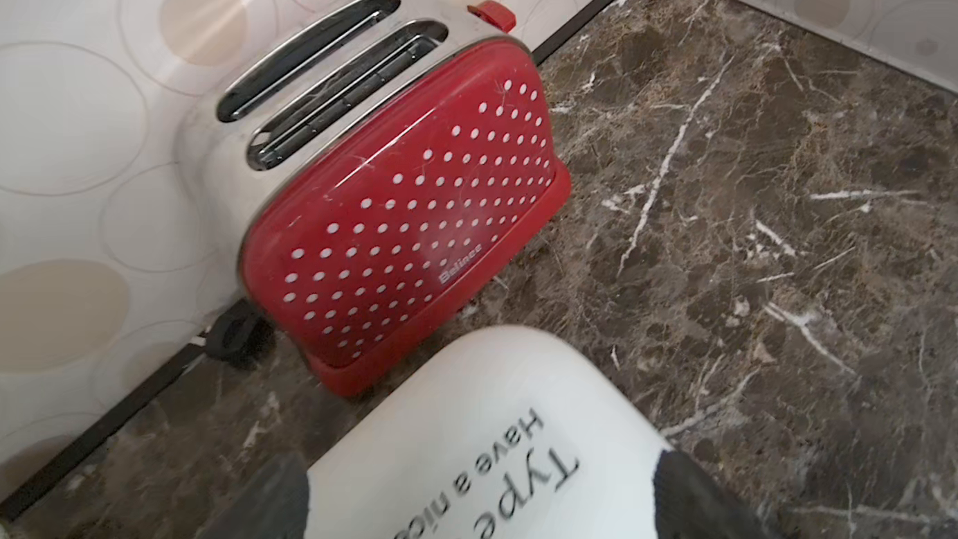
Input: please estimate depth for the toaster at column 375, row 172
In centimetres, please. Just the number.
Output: 27.7
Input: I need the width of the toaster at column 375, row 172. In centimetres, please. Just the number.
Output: 22.7
